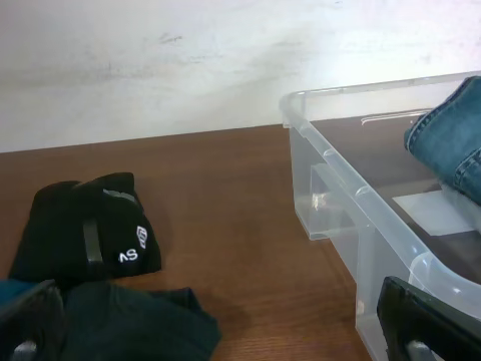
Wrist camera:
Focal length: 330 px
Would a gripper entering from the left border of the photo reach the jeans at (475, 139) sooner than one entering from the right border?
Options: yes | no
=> no
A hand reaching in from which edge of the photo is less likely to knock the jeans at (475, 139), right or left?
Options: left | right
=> left
